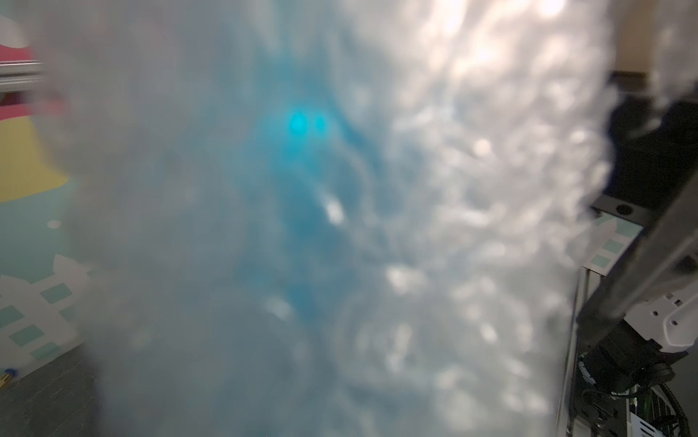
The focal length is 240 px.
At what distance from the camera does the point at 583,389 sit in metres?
0.41

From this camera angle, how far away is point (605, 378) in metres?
0.39

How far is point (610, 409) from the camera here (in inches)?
15.26

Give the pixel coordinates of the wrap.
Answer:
(453, 189)

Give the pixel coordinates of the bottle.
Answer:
[303, 181]
